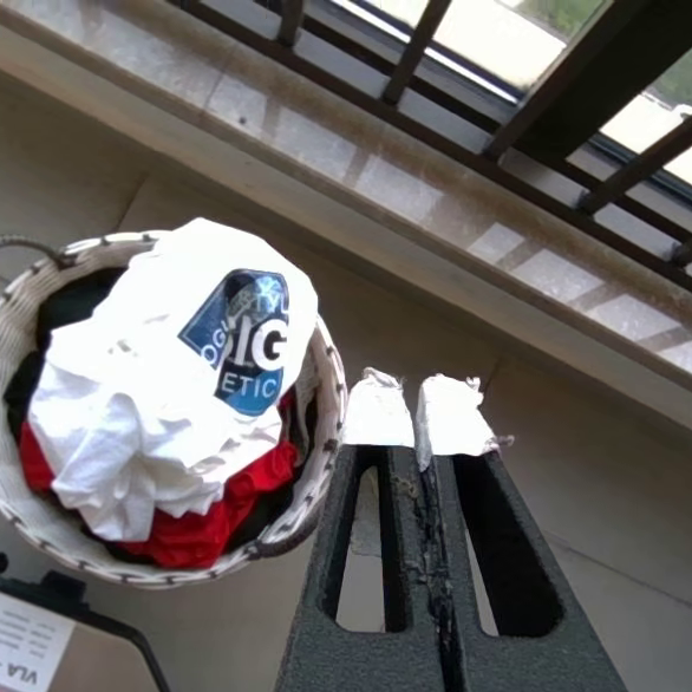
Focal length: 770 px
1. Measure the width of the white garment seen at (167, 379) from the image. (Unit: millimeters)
211 millimeters
